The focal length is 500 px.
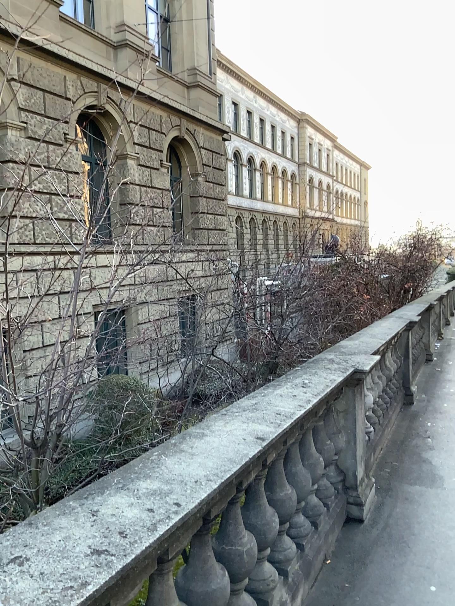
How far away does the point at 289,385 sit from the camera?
2.62 m

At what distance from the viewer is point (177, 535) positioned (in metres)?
1.30

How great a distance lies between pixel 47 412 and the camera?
72.1 inches

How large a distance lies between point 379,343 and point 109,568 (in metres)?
3.15

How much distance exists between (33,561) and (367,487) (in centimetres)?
315

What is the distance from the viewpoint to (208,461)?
5.25 feet

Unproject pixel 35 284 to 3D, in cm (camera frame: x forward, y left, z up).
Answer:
(168, 64, 4)

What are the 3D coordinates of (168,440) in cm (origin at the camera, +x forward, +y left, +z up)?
(184, 21, -53)

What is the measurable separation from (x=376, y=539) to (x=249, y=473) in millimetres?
1688

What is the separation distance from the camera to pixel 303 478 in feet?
9.13

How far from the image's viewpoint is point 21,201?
5.67 feet

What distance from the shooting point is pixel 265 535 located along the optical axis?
2.19 meters

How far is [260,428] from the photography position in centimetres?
195

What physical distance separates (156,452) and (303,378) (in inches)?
48.9

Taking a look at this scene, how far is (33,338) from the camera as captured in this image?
1941mm

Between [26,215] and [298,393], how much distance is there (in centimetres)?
154

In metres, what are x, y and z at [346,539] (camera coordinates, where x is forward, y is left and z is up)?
(3.10, -0.74, -1.50)

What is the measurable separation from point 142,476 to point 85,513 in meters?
0.24
